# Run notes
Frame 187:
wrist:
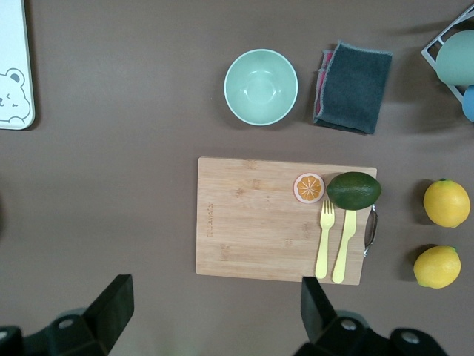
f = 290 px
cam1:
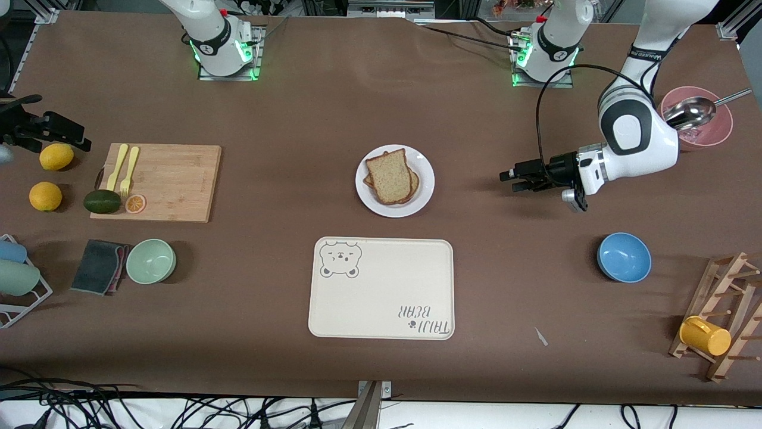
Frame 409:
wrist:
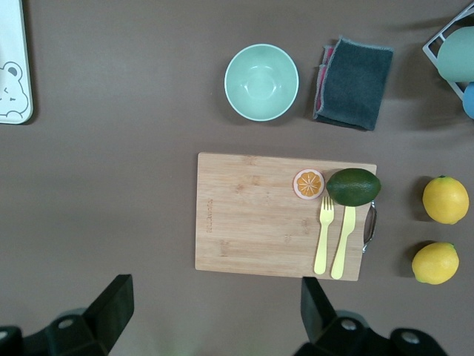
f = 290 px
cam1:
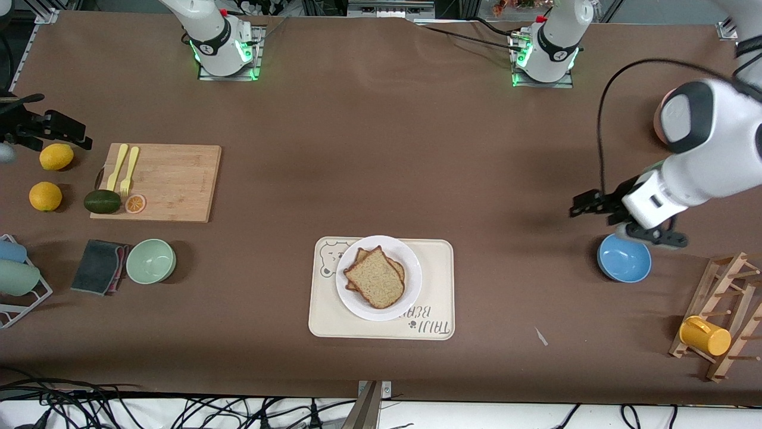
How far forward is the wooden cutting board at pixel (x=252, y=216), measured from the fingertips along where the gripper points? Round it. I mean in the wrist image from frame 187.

0.38 metres

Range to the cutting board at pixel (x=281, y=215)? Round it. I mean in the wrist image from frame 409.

0.55 metres

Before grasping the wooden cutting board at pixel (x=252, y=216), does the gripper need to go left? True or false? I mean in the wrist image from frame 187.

False

